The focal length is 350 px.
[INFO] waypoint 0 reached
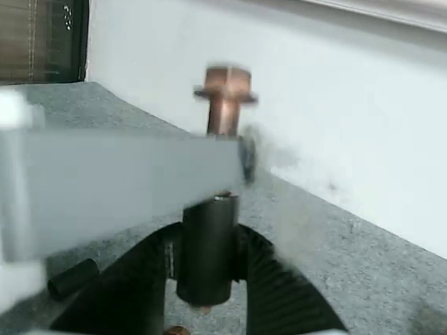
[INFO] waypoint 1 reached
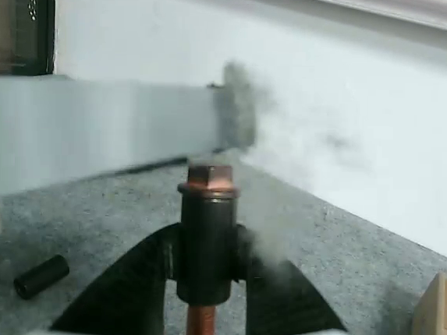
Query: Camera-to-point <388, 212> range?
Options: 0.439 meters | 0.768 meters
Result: 0.439 meters
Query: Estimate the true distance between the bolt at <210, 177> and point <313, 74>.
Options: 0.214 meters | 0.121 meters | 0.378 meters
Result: 0.378 meters
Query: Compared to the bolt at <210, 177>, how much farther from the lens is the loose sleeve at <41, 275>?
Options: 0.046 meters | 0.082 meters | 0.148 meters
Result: 0.148 meters
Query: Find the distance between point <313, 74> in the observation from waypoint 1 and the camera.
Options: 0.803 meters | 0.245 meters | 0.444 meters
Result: 0.444 meters
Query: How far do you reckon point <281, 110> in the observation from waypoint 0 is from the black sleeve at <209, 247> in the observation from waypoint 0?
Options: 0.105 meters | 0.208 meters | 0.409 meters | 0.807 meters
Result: 0.409 meters
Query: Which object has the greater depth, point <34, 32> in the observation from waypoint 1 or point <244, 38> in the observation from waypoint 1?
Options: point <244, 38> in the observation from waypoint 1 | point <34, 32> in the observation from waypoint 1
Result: point <34, 32> in the observation from waypoint 1
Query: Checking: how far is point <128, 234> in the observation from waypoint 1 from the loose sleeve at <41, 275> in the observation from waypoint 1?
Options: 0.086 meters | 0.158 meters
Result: 0.086 meters
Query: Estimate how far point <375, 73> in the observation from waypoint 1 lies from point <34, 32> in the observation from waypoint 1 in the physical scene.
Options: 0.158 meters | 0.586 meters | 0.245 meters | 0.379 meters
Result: 0.586 meters
